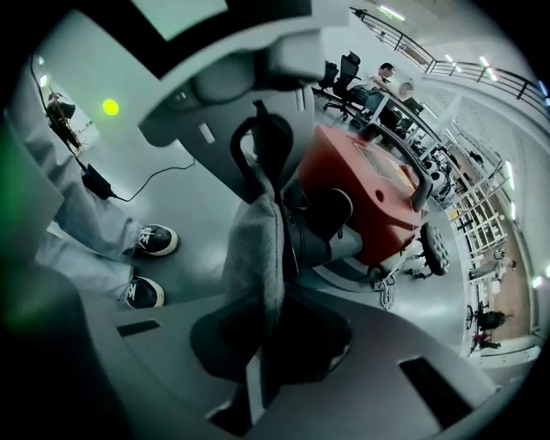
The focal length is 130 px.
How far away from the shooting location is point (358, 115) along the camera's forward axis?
144.7 cm

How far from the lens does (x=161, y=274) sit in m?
0.354

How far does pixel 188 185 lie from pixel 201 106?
62.8 cm

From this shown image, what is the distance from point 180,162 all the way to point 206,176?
0.688 feet

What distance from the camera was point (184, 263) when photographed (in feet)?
1.285

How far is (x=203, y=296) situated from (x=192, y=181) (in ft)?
1.633

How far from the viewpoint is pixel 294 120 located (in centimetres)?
6.9

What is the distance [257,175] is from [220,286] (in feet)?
1.383

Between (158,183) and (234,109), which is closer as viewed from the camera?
(234,109)

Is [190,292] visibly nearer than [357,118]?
Yes

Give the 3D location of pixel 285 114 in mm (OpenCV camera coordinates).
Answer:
(6, -62, 64)

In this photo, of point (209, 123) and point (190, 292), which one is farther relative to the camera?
point (190, 292)

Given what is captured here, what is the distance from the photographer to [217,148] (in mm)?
63

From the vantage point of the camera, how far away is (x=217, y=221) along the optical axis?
487mm

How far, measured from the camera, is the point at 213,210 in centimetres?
50.2

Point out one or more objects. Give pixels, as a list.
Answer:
- vacuum cleaner (365, 193)

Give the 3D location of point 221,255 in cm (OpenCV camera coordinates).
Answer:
(-19.6, 12.9, 43.4)

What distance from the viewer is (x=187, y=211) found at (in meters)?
0.477
